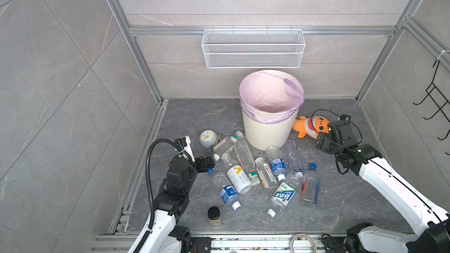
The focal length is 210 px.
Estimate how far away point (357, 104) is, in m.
1.238
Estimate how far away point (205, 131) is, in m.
1.031
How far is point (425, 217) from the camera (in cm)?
42.1
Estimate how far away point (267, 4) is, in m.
0.856
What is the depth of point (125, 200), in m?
0.913
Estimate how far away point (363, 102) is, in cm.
125.2
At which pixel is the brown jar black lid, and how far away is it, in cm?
(213, 213), 73.8 cm
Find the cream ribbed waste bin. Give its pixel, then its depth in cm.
(259, 134), 90.0 cm
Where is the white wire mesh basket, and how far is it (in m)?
(218, 52), 0.952 m
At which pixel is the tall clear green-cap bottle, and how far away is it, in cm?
(242, 148), 101.4 cm
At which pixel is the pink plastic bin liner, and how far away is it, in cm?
(267, 96), 102.9 cm
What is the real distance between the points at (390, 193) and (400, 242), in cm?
12.8
